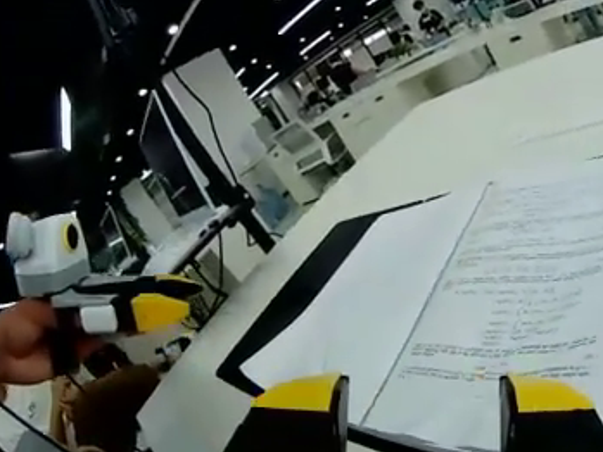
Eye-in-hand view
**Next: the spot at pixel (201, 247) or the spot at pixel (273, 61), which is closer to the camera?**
spot at pixel (201, 247)

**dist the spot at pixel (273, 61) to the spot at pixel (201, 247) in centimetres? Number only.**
553.9

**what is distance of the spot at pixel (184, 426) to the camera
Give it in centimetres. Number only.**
39.4

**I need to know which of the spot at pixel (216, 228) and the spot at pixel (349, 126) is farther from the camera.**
spot at pixel (349, 126)

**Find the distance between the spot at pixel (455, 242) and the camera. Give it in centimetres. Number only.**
32.3

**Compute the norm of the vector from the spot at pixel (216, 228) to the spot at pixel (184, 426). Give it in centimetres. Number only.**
32.9

